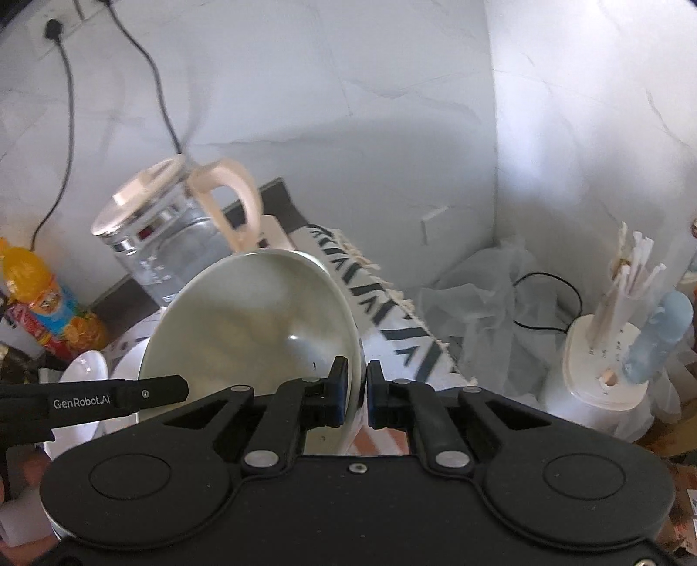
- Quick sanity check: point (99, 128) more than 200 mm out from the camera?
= yep
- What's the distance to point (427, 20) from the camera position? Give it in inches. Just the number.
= 18.4
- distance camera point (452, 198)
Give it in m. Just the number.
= 0.811
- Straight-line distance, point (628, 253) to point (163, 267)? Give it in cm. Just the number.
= 64.5
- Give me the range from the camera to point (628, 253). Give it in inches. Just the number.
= 14.4
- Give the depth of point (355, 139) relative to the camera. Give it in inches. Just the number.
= 22.8
